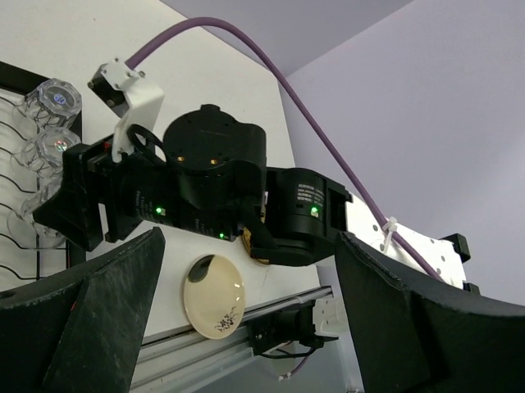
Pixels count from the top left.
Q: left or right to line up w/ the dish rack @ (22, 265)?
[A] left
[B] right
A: A
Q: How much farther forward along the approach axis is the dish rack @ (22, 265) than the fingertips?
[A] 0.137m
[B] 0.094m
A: B
